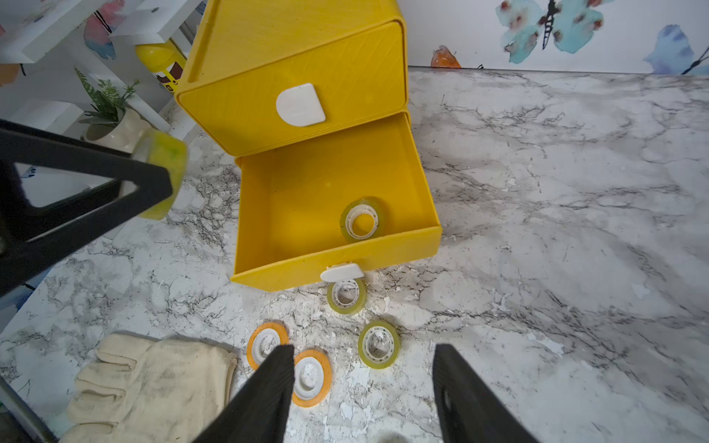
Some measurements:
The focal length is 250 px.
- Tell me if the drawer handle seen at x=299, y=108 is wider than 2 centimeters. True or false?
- True.
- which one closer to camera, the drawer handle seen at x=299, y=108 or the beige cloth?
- The drawer handle.
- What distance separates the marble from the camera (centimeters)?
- About 27.5 centimeters.
